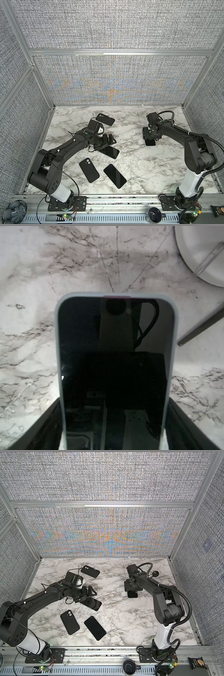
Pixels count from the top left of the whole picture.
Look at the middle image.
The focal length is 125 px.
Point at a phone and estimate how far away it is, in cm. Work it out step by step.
Location: (115, 352)
Edges: (58, 371), (171, 371)
Apparent span = 171 − 58 = 113 px
Physical span ≈ 7.2 cm
Distance = focal length × physical span ÷ apparent span = 125 × 7.2 ÷ 113 = 8.0 cm
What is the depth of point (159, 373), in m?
0.079
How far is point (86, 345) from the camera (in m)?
0.077
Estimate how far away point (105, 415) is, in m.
0.086
